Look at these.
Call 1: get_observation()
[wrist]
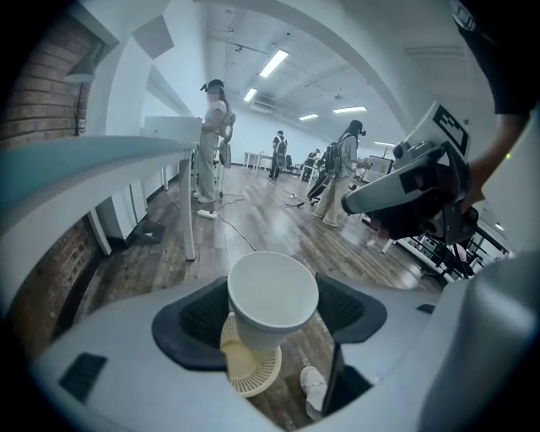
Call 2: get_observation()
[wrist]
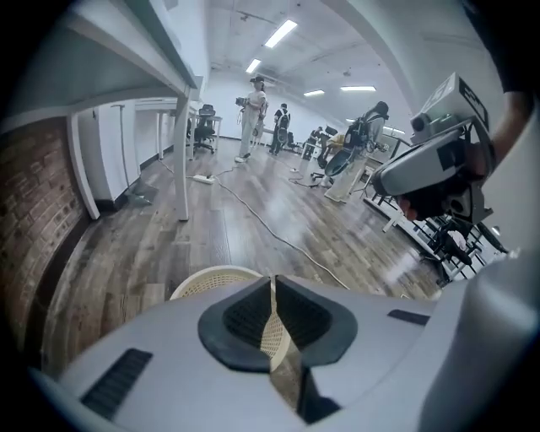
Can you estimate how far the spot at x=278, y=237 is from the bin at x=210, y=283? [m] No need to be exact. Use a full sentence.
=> The estimated distance from the spot at x=278, y=237 to the bin at x=210, y=283 is 0.6 m.
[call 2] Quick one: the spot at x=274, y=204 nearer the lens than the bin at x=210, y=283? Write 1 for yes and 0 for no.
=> 0
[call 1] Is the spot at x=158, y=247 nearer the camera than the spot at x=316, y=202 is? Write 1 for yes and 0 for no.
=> 1
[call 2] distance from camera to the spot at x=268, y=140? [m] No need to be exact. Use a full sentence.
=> The camera is separated from the spot at x=268, y=140 by 5.0 m.
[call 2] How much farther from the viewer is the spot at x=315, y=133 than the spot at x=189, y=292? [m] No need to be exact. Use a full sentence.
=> The difference in camera distance, the spot at x=315, y=133 minus the spot at x=189, y=292, is 4.2 m.
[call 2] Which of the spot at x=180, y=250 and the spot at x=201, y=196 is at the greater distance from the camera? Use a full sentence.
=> Looking at the spot at x=180, y=250 and the spot at x=201, y=196, the one further back is the spot at x=201, y=196.
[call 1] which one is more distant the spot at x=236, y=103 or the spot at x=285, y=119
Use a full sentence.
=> From the camera's viewpoint, the farther of the spot at x=236, y=103 and the spot at x=285, y=119 is the spot at x=285, y=119.
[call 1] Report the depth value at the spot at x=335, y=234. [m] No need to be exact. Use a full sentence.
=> The camera sees the spot at x=335, y=234 at a depth of 1.6 m.
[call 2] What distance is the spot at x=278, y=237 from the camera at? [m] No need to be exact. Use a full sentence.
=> The depth of the spot at x=278, y=237 is 0.9 m.
